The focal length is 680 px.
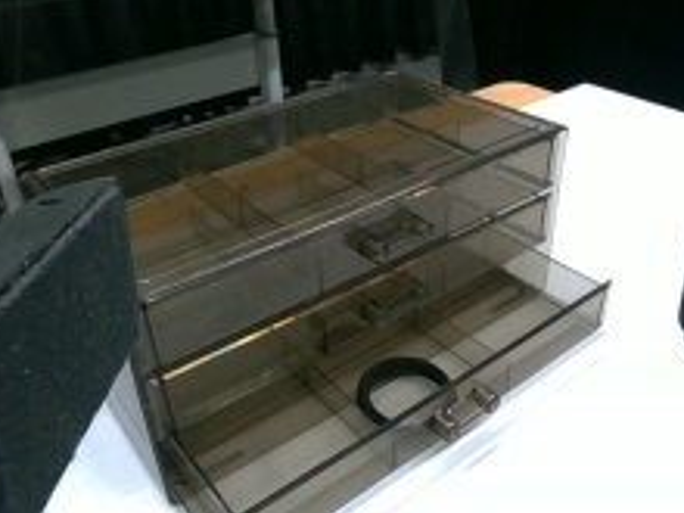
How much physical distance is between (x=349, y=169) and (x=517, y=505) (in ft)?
0.600

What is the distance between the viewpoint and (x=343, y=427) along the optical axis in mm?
314

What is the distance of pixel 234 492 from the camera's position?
0.943 feet

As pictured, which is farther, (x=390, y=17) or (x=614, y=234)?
(x=390, y=17)

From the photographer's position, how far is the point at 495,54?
147.7cm

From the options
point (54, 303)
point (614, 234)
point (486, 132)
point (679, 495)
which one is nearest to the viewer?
point (54, 303)

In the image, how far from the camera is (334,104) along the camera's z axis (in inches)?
15.91

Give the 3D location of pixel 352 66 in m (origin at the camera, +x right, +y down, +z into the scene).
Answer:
(0.045, -0.767, 2.712)

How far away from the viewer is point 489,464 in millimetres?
295

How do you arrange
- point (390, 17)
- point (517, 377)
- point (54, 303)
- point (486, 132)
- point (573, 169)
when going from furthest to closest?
point (390, 17), point (573, 169), point (486, 132), point (517, 377), point (54, 303)

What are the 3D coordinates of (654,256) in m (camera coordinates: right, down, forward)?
(0.201, 0.000, 0.427)

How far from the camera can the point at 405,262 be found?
0.308 metres

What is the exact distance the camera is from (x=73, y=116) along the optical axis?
5.581ft

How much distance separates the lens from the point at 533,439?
30.4cm

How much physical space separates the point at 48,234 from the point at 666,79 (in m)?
1.204

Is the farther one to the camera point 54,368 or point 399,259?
point 399,259

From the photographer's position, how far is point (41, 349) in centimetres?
7.5

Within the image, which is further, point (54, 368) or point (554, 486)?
point (554, 486)

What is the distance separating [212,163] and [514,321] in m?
0.186

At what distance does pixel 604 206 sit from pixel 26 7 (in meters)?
1.902

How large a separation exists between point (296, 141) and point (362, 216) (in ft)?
0.422

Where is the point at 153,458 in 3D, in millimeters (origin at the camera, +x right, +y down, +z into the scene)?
(-75, 80, 272)

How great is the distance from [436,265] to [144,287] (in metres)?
0.143
